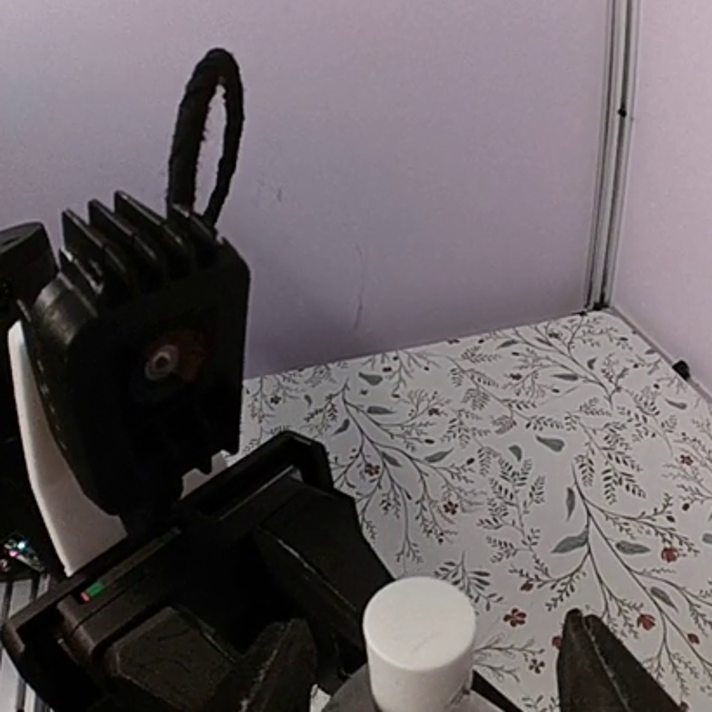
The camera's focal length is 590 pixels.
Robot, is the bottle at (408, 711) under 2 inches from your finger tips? yes
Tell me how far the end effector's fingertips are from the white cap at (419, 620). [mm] about 25 millimeters
